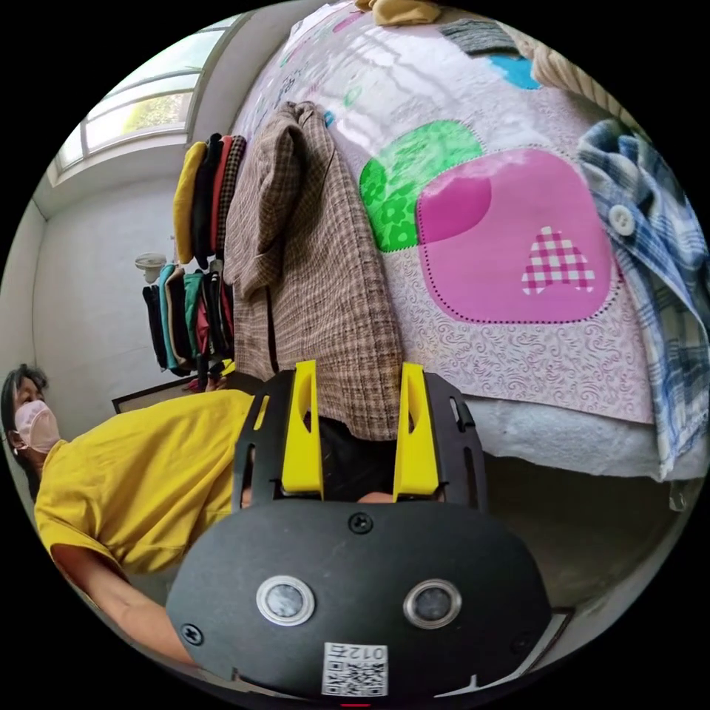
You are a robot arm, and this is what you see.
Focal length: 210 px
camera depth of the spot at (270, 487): 5.8 cm
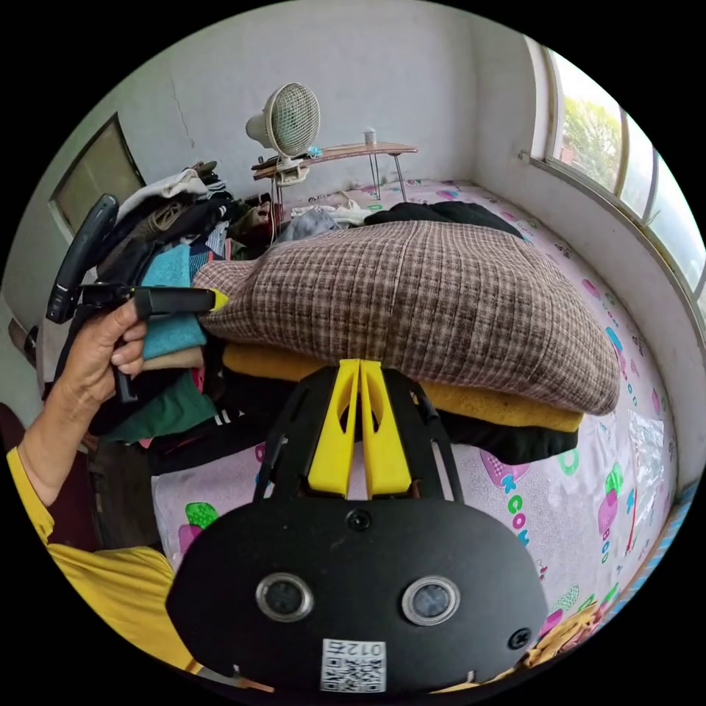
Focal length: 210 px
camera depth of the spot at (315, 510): 4.6 cm
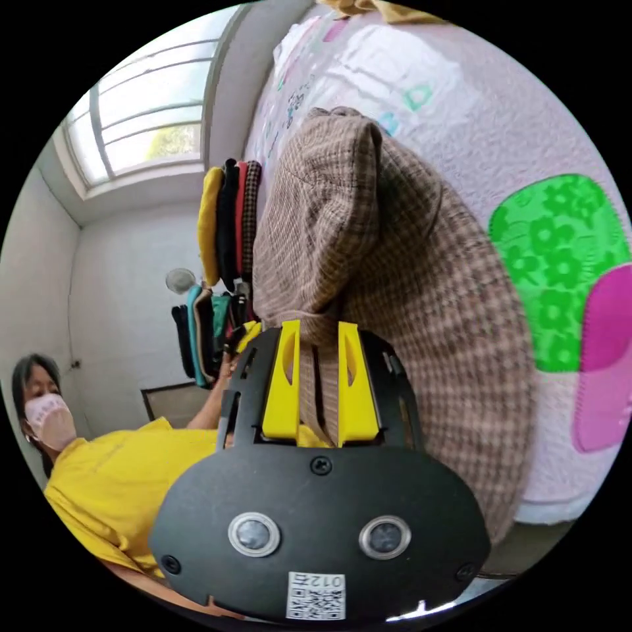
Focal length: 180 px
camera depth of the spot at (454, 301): 10.4 cm
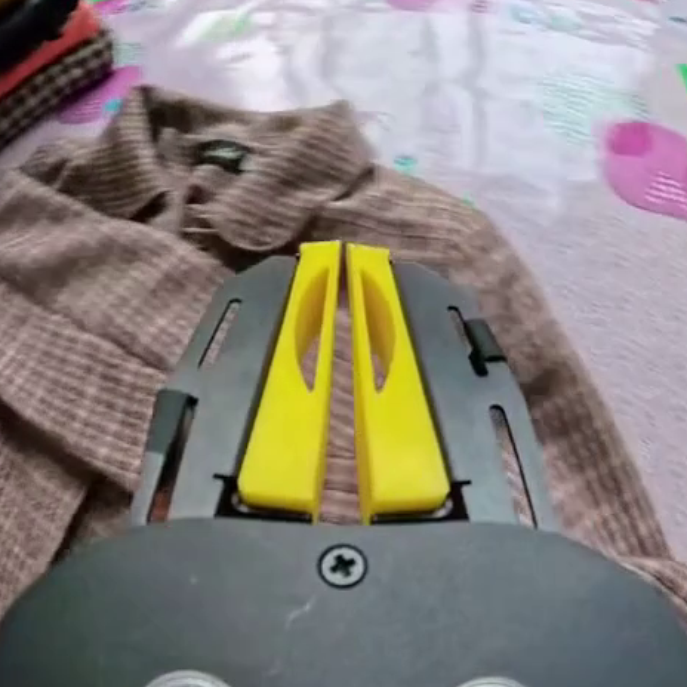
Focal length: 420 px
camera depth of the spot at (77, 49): 40.0 cm
